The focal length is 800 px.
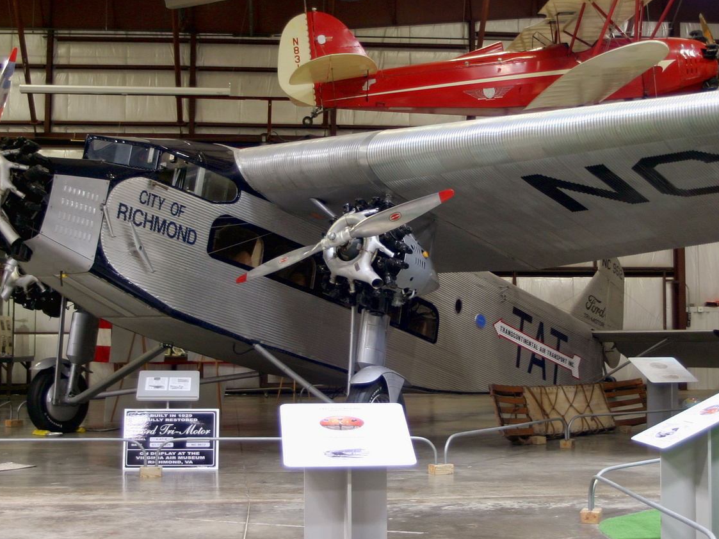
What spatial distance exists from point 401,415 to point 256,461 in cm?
563

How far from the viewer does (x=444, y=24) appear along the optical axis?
25204 millimetres

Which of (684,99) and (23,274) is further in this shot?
(23,274)

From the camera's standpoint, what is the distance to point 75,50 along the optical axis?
981 inches

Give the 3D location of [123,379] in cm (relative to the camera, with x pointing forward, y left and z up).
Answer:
(1381, 407, -189)

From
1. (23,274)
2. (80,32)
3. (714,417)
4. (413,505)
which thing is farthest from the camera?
(80,32)

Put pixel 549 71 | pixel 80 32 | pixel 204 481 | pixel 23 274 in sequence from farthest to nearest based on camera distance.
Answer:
pixel 80 32 > pixel 549 71 > pixel 23 274 > pixel 204 481

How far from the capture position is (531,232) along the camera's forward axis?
10657 mm

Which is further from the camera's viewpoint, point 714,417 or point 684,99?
point 684,99

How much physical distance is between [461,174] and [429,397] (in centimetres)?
1694

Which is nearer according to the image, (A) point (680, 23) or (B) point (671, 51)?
(B) point (671, 51)

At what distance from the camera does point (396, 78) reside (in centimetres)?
1526

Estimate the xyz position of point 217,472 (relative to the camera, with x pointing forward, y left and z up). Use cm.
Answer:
(923, 164, -235)

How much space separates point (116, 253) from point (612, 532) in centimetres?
631

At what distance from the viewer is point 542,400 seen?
12840 millimetres

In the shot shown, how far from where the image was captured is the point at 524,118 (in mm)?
8504

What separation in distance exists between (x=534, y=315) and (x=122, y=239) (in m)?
7.79

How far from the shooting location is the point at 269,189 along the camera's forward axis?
10.6 metres

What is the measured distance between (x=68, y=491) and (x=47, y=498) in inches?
16.1

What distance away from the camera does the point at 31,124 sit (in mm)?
24517

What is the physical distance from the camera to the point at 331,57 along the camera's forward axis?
14.1m

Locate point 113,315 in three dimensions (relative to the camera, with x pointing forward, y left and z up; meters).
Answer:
(10.20, 3.13, -0.58)

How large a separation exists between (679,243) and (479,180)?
2984mm
